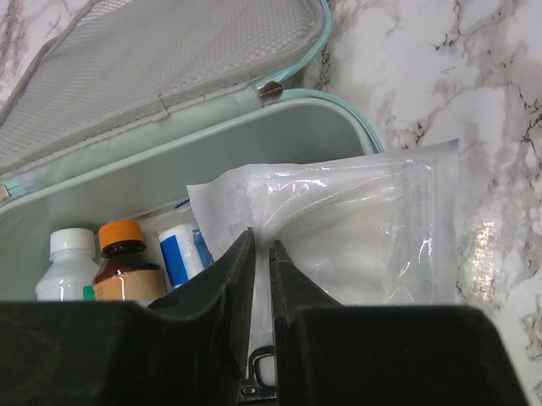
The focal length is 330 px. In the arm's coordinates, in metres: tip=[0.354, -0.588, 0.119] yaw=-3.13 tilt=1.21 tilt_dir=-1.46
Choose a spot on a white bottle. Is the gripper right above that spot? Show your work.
White bottle: at (72, 271)
Spot straight below the gripper: (259, 248)
Error right in the image: about -0.149 m
Error up in the image: about 0.001 m
Image right, in the arm's axes = (cos(yaw), sin(yaw)) = (cos(-3.13), sin(-3.13)) = (-1.000, -0.012)
Image up, in the arm's axes = (-sin(yaw), cos(yaw)) = (0.012, -1.000)
Move = error right * image right + error up * image up = -0.149 * (-1.000, -0.012) + 0.001 * (0.012, -1.000) = (0.149, 0.001) m
New position = tip + move = (0.354, -0.588) + (0.149, 0.001) = (0.503, -0.587) m
Length of the move = sqrt(0.149^2 + 0.001^2) = 0.149 m
Lined up (within 0.02 m)? 0.149 >= 0.02, so no
